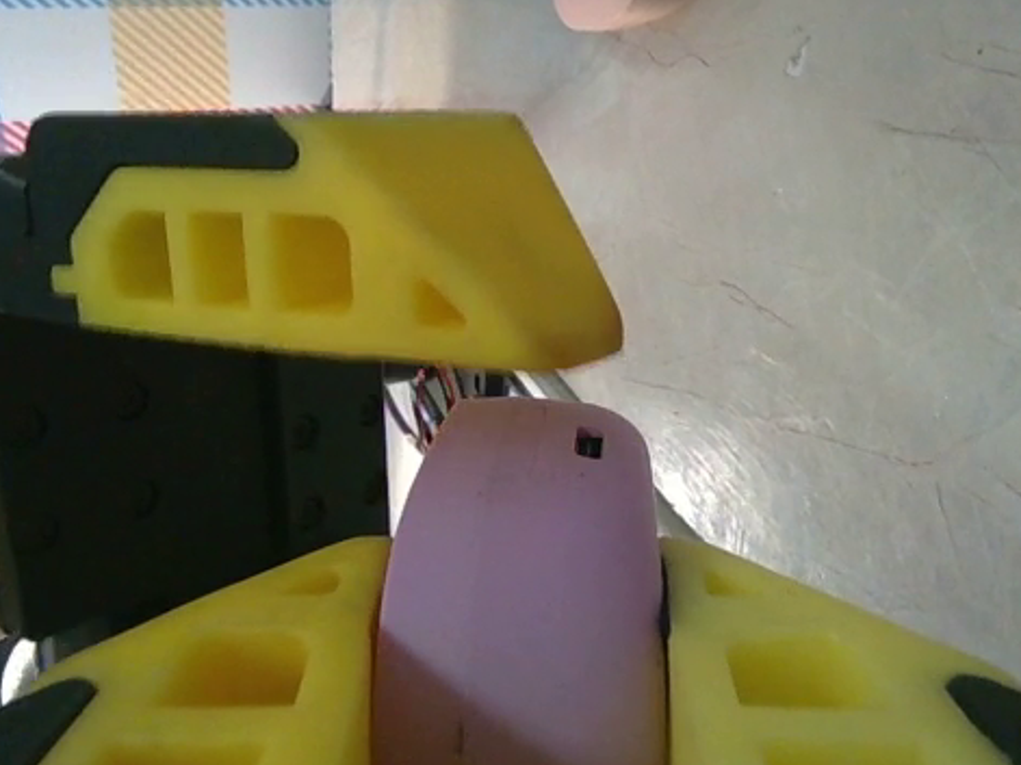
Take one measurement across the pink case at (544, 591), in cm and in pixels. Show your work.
Real size ≈ 2.4 cm
Edge pixels: (384, 591), (660, 591)
Apparent size = 660 − 384 = 276 px
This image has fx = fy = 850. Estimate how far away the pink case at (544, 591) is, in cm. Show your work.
Distance from the camera = focal length × real size / apparent size = 850 × 2.4 / 276 = 7.4 cm
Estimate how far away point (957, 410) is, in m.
0.19
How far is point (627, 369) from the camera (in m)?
0.32
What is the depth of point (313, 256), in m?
0.09
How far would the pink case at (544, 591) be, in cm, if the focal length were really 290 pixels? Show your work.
Distance from the camera = focal length × real size / apparent size = 290 × 2.4 / 276 = 2.5 cm
